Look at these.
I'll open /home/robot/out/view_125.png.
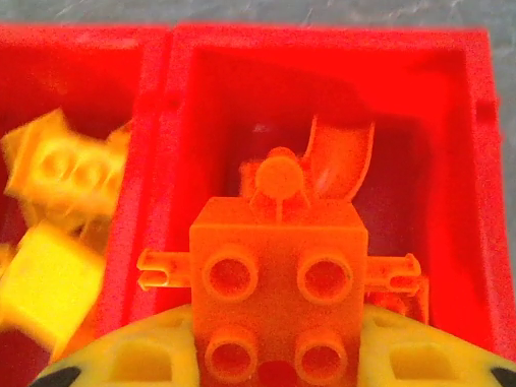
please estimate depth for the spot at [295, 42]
About 5.8 inches

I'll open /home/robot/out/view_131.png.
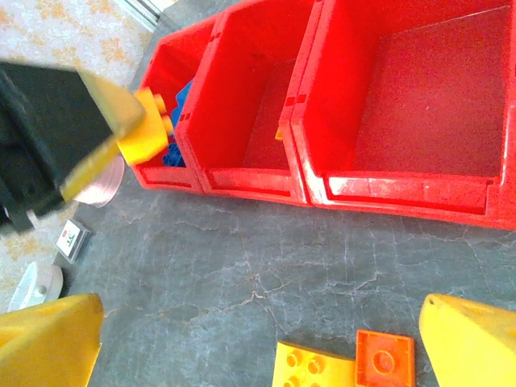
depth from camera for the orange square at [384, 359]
About 7.4 inches

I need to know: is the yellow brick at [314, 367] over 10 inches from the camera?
Nope

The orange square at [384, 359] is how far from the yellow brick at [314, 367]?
About 1.7 inches

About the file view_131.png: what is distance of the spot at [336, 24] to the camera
About 8.7 inches

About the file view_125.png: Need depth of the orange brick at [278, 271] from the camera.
About 2.8 inches

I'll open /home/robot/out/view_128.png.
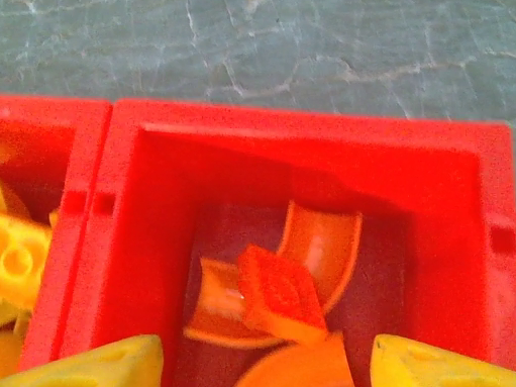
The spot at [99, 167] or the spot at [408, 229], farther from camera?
The spot at [408, 229]

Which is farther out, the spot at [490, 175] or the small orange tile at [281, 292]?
The small orange tile at [281, 292]

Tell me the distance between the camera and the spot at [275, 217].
About 7.4 inches

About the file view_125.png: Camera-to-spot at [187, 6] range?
About 9.9 inches

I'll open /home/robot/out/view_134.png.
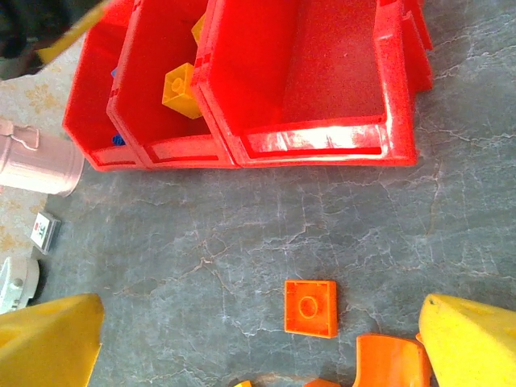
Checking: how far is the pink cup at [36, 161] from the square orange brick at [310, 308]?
About 17.4 inches

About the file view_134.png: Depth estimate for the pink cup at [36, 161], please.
About 17.4 inches

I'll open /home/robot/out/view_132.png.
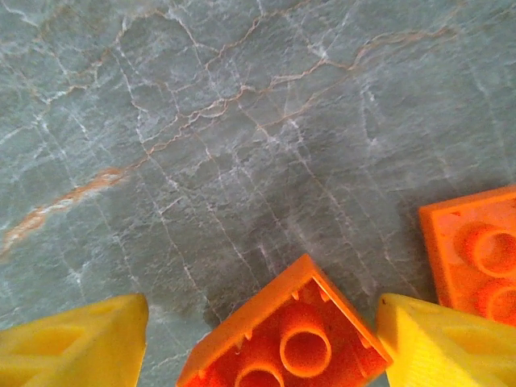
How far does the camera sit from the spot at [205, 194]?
About 4.1 inches

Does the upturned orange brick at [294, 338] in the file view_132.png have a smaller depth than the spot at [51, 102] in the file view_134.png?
Yep

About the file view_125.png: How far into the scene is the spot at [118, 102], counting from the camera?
About 7.8 inches

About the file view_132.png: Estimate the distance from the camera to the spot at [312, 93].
About 3.8 inches

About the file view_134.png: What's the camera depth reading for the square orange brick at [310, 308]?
About 7.7 inches

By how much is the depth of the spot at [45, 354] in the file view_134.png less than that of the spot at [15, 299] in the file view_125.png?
3.4 inches

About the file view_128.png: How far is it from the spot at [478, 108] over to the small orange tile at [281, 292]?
About 5.5 inches

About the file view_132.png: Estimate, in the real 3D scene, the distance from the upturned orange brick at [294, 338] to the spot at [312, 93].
About 2.8 inches

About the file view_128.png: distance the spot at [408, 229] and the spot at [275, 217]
About 2.4 inches

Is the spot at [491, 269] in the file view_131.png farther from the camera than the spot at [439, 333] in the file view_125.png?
Yep

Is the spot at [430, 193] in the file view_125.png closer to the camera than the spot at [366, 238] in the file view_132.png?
Nope

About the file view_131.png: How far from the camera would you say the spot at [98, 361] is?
About 14.6 inches

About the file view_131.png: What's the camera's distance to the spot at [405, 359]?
About 7.0 inches

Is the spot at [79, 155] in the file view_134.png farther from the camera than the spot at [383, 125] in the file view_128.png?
Yep

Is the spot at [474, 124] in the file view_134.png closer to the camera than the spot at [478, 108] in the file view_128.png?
Yep

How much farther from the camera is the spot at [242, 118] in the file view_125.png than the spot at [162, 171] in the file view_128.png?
2.7 inches

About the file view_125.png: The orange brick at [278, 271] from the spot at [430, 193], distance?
About 4.9 inches

